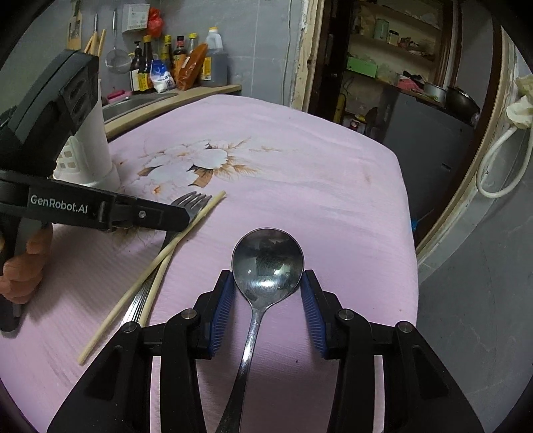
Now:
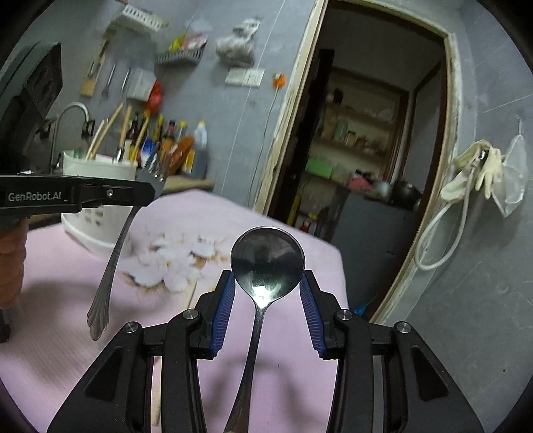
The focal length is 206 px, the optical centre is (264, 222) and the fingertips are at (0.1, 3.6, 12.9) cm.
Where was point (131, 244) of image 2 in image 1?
[119, 177]
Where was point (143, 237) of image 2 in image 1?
[137, 162]
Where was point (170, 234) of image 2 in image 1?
[172, 150]
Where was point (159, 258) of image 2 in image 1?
[148, 183]
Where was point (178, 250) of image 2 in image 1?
[176, 166]
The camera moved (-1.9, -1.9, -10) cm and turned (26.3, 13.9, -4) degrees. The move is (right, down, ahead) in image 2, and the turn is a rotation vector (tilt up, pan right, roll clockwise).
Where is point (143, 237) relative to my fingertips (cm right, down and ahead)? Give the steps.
In image 1: (137, 162)
Lens distortion: significant, but it mostly cancels in the depth
With the camera's turn undone = (137, 162) rotated by (-26.3, -13.9, 4) degrees = (64, 245)
Disparity in x = 64 - 143 = -79 px
Pixels from centre = 64 - 264 = -200 px
Depth = (focal length * move right - pixels from centre * move ahead) / disparity = (206 * (-1.9) - (-200) * (-10)) / (-79) = (-391.4 - 2000) / (-79) = -2391.4 / (-79) = 30.3 cm
Right of the camera ~ -20.5 cm
Down from the camera ~ 2.5 cm
Offset = (right, down, depth) - fingertips = (-20.5, 2.5, 30.3) - (0.1, 3.6, 12.9) = (-20.6, -1.1, 17.4) cm
Would the fingertips close on that exact spot? no
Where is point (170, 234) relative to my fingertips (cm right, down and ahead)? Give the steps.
In image 1: (172, 150)
Lens distortion: significant, but it mostly cancels in the depth
With the camera's turn undone = (172, 150) rotated by (-26.3, -13.9, 4) degrees = (114, 236)
Disparity in x = 114 - 170 = -56 px
Pixels from centre = 114 - 264 = -150 px
Depth = (focal length * move right - pixels from centre * move ahead) / disparity = (206 * (-1.9) - (-150) * (-10)) / (-56) = (-391.4 - 1500) / (-56) = -1891.4 / (-56) = 33.8 cm
Right of the camera ~ -16.6 cm
Down from the camera ~ 2.2 cm
Offset = (right, down, depth) - fingertips = (-16.6, 2.2, 33.8) - (0.1, 3.6, 12.9) = (-16.7, -1.4, 20.9) cm
Would the fingertips close on that exact spot? no
